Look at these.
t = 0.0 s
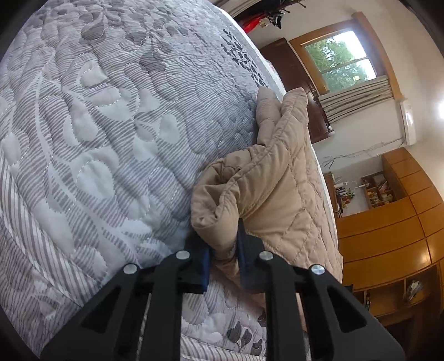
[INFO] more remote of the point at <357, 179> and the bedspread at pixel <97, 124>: the point at <357, 179>
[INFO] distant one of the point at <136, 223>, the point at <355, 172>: the point at <355, 172>
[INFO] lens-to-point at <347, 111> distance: 201.0 centimeters
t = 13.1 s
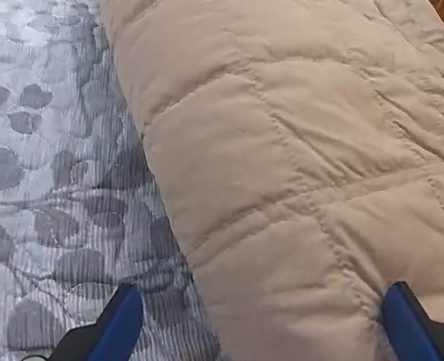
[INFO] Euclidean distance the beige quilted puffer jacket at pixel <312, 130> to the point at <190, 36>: 6.7 centimeters
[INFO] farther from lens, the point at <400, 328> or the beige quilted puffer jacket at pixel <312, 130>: the beige quilted puffer jacket at pixel <312, 130>
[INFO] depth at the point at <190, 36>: 15.6 centimeters
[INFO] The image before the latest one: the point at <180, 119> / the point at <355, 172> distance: 356.0 centimeters
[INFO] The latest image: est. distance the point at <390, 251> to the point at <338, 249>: 2.0 centimeters
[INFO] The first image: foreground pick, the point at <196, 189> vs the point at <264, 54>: the point at <196, 189>
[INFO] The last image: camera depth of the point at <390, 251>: 11.5 centimeters
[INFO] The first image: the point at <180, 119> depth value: 11.7 centimeters
